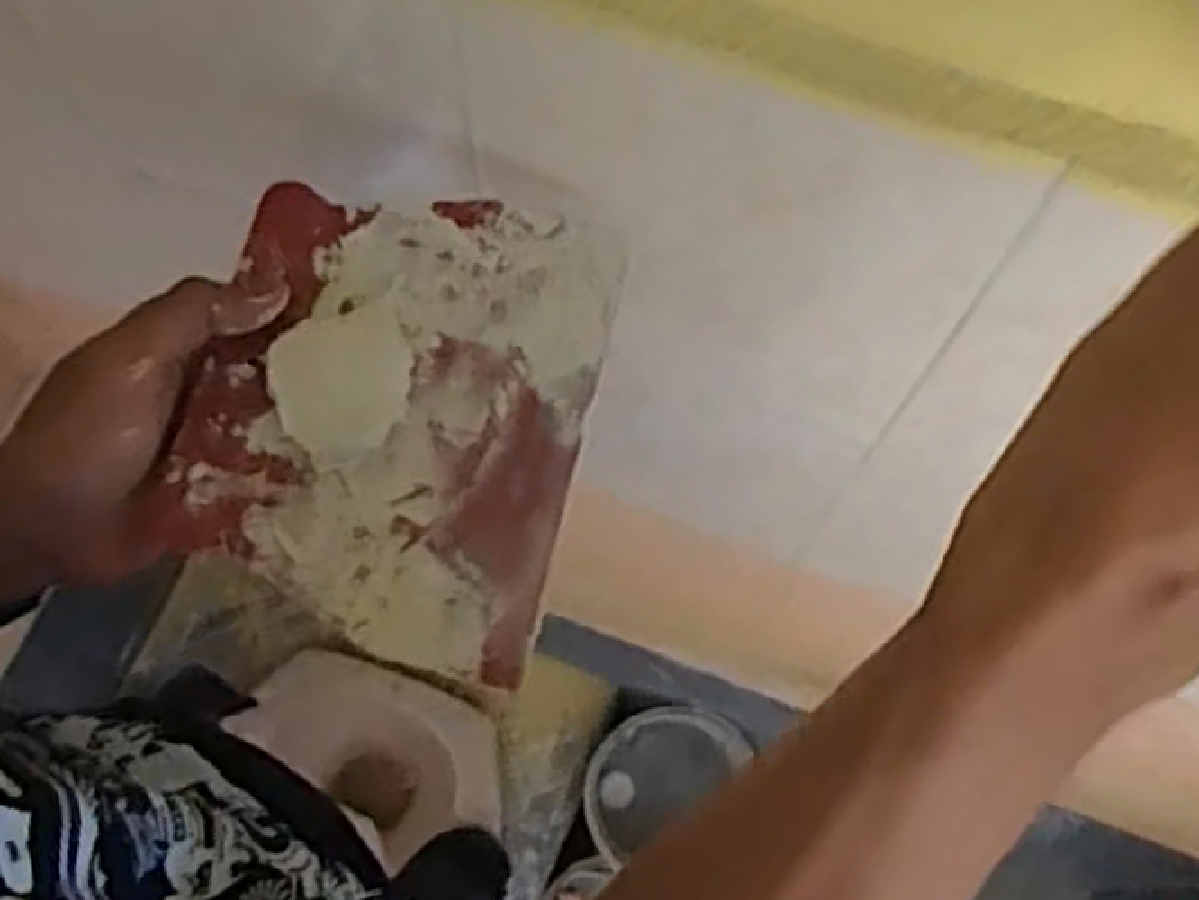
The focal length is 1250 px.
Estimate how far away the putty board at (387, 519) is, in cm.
44.0
